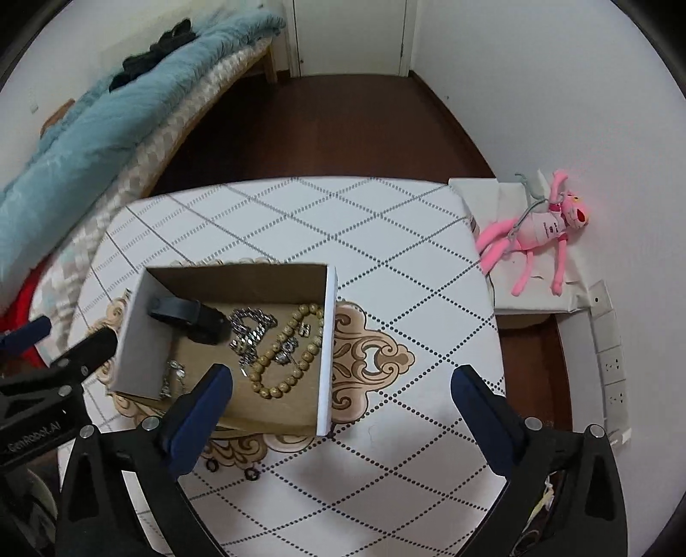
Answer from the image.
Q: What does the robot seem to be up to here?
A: It seems to be handling or sorting small accessories at a table.
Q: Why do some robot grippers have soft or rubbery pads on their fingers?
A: Soft pads add grip and help keep delicate objects from being damaged.
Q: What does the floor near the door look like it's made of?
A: Dark wood
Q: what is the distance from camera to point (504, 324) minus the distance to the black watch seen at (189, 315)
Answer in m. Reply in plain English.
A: Relative to the camera, point (504, 324) is deeper than the black watch seen at (189, 315) by 0.394 m.
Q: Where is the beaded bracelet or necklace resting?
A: Inside the open box
